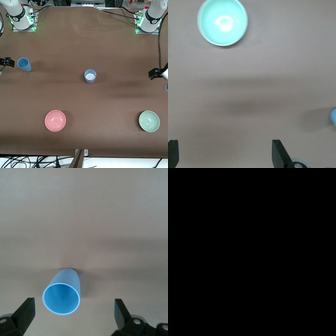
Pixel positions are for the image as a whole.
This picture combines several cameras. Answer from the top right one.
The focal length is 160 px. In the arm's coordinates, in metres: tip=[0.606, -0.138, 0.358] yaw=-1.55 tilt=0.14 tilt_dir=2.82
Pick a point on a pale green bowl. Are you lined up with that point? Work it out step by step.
Pale green bowl: pixel (222, 20)
Going straight down, the gripper lands at: (237, 77)
Gap right in the image ≈ -0.043 m
Gap up in the image ≈ 0.177 m
Image right, in the arm's axes = (cos(yaw), sin(yaw)) = (cos(-1.55), sin(-1.55)) = (0.021, -1.000)
Image up, in the arm's axes = (-sin(yaw), cos(yaw)) = (1.000, 0.021)
Move = gap right × image right + gap up × image up = -0.043 × (0.021, -1.000) + 0.177 × (1.000, 0.021) = (0.176, 0.047) m
New position = tip + move = (0.606, -0.138) + (0.176, 0.047) = (0.782, -0.091) m
Distance to move = √(0.176² + 0.047²) = 0.182 m
Lined up (within 0.02 m)? 0.182 ≥ 0.02, so no
